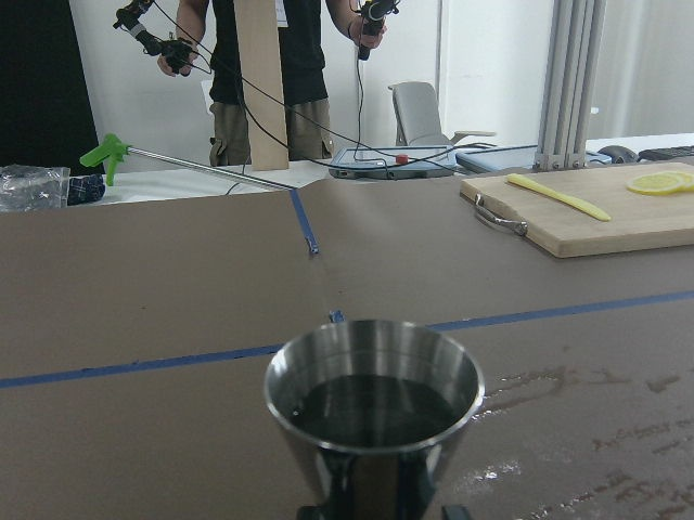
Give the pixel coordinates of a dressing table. dressing table not found
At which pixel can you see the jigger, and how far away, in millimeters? <369, 470>, 144 mm
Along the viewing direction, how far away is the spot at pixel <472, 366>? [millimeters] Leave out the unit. 173
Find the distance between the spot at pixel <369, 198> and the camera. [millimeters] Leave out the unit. 652
